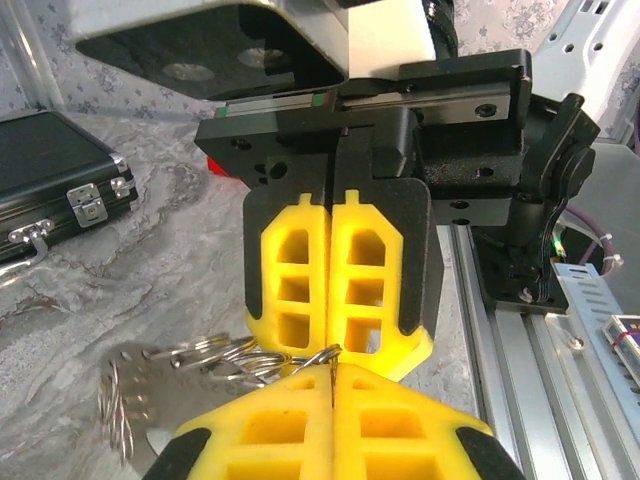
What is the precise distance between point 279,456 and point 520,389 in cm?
27.4

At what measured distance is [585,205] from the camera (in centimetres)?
47.4

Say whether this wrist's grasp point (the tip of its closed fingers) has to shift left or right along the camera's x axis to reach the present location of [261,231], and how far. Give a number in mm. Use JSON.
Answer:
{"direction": "left", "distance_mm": 20}

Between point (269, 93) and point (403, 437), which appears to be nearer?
point (403, 437)

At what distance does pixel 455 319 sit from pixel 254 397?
0.285 m

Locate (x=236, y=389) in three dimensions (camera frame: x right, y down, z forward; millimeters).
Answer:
(-25, 42, 112)

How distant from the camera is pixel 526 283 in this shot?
0.347m

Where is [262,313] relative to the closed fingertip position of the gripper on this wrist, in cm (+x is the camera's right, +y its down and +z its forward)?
(-1.9, -1.4, 2.1)

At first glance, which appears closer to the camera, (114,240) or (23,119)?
(114,240)

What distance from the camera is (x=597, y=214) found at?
1.503 ft

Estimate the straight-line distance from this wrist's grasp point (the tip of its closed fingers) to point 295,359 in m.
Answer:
0.019

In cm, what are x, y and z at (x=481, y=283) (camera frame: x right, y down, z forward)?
(14.3, 3.9, 35.7)

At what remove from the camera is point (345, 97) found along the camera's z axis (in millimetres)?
116

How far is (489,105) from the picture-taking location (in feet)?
0.352

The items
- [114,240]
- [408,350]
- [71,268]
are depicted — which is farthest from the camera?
[114,240]

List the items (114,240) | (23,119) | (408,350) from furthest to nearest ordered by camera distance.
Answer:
(23,119), (114,240), (408,350)

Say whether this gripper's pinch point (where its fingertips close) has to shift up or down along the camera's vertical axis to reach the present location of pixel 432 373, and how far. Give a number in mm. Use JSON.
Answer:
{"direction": "down", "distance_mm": 62}

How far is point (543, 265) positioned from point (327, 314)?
32.4 centimetres

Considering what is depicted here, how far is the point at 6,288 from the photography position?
1.110 ft

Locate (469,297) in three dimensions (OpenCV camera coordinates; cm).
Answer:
(12.9, 5.1, 34.9)

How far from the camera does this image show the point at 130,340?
0.301m

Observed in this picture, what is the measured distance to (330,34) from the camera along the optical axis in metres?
0.081

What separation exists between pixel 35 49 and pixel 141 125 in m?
0.274

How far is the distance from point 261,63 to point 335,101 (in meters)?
0.031

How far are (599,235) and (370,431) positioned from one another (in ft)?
1.469

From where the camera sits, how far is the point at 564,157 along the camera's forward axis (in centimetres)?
30.3

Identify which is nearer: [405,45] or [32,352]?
[405,45]
